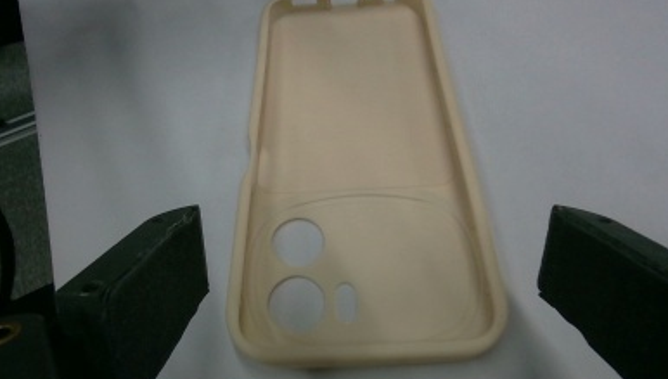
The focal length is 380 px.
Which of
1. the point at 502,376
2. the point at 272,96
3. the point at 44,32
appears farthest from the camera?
the point at 44,32

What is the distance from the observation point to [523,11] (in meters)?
0.184

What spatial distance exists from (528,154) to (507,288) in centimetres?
5.4

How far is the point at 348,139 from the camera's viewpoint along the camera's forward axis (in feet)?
0.498

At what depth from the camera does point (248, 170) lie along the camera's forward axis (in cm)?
14.8

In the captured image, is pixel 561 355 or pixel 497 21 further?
pixel 497 21

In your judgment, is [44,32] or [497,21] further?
[44,32]

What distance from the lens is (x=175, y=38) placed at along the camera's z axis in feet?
0.635

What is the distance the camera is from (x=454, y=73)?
0.166 meters

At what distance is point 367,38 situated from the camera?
18.2 centimetres

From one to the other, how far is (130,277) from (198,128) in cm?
10.9

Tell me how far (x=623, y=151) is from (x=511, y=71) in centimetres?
5.5

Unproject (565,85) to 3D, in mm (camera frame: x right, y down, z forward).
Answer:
(98, -44, 157)

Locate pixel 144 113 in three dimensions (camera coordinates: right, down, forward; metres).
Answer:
(-0.084, -0.034, 0.168)

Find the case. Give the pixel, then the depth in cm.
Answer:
[360, 146], 15.0 cm

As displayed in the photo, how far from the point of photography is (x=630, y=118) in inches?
5.75

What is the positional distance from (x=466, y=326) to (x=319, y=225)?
0.057 meters

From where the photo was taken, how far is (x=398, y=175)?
5.55 inches
